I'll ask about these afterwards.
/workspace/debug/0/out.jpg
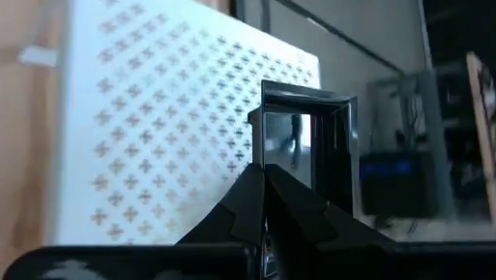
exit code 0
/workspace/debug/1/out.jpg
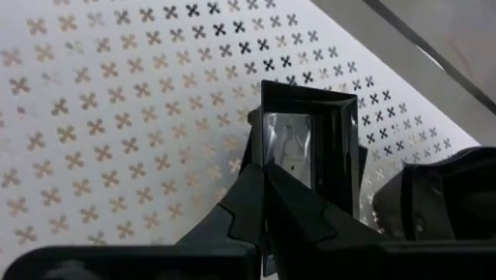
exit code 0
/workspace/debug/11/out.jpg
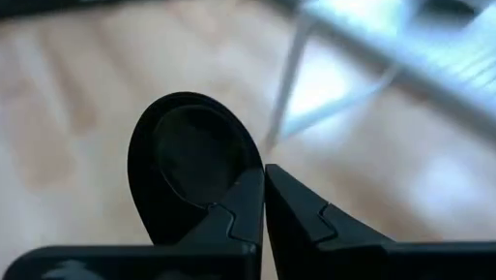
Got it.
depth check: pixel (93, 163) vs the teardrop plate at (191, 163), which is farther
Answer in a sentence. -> Out of pixel (93, 163) and the teardrop plate at (191, 163), the one further from the camera is pixel (93, 163).
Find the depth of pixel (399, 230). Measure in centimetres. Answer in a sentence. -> From where the picture was taken, pixel (399, 230) is about 28.8 centimetres away.
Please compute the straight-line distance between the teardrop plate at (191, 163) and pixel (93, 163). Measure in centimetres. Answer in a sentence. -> Measured point to point, the teardrop plate at (191, 163) and pixel (93, 163) are 20.5 centimetres apart.
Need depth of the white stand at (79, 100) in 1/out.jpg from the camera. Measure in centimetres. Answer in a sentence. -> The white stand at (79, 100) in 1/out.jpg appears at a camera distance of 12.8 centimetres.
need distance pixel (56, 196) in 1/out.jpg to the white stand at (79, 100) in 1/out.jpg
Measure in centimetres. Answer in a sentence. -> distance from pixel (56, 196) in 1/out.jpg to the white stand at (79, 100) in 1/out.jpg is roughly 3.9 centimetres
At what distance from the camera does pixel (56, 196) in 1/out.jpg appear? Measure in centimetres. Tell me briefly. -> The depth of pixel (56, 196) in 1/out.jpg is 12.3 centimetres.
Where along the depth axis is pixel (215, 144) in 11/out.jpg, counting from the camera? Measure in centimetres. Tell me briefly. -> Pixel (215, 144) in 11/out.jpg is at a depth of 12.1 centimetres.
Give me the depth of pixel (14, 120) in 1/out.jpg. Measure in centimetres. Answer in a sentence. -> The estimated depth of pixel (14, 120) in 1/out.jpg from the camera is 11.9 centimetres.
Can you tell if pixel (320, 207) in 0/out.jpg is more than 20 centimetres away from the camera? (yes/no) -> No
